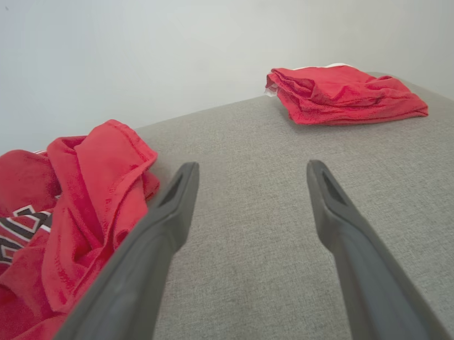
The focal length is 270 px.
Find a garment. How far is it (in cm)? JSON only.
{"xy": [329, 95], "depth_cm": 29.7}
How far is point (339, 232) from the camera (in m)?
0.079
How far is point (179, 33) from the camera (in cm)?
56.2
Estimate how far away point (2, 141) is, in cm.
59.5
